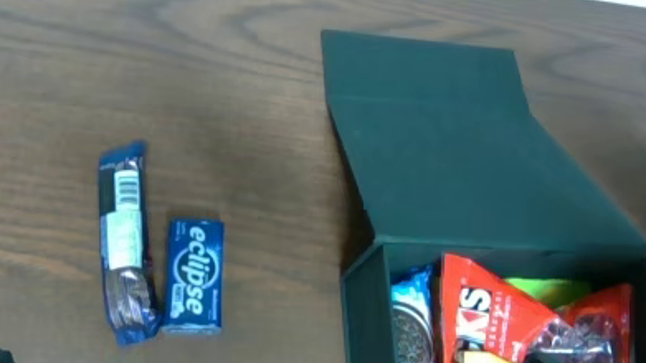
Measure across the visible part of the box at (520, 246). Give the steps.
Actual span ≈ 20.8 cm
Edges: (353, 259), (643, 237)
Apparent span = √((643 − 353)² + (259 − 237)²) = 291 px
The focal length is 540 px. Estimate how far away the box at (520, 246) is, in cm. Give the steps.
Distance from the camera = focal length × actual span ÷ apparent span = 540 × 20.8 ÷ 291 = 38.6 cm
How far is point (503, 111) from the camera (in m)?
0.502
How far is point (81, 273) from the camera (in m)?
0.377
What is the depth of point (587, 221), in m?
0.381
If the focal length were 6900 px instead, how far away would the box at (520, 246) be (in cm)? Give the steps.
Distance from the camera = focal length × actual span ÷ apparent span = 6900 × 20.8 ÷ 291 = 493.2 cm
